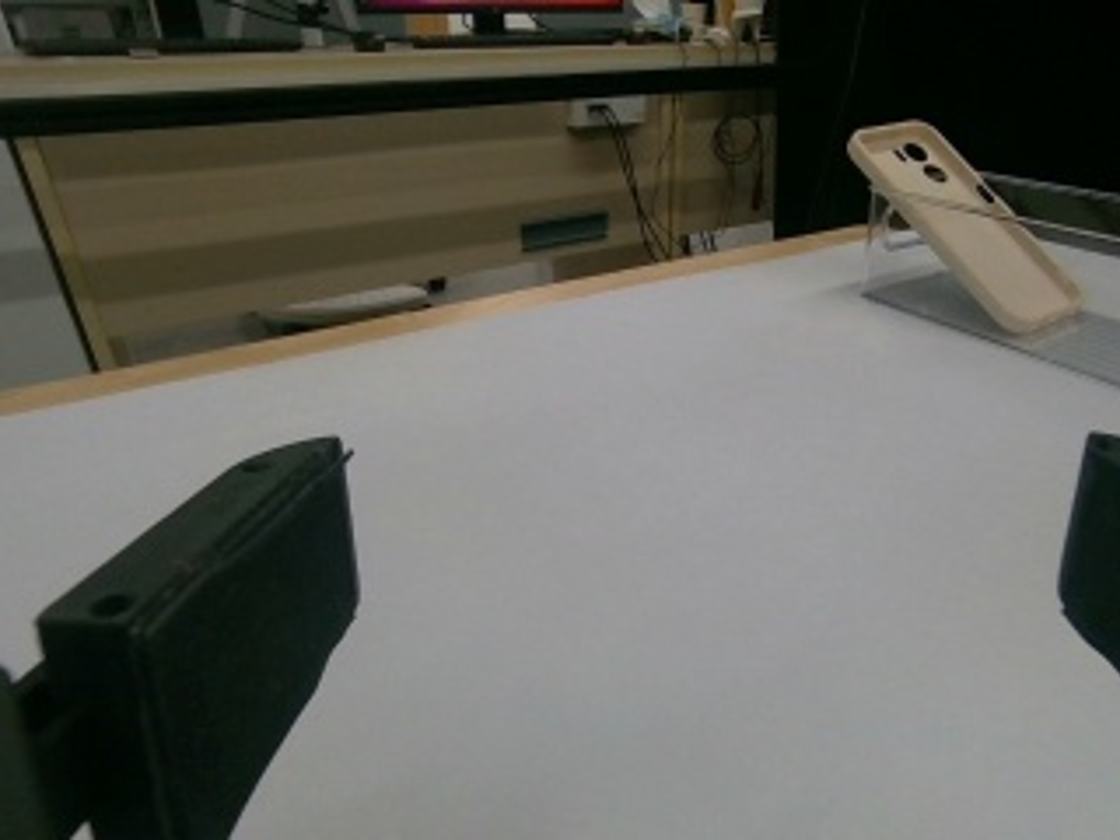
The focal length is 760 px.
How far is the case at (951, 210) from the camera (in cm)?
48.3
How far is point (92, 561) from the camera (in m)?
0.267
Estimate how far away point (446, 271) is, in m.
1.555
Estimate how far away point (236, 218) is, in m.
1.315
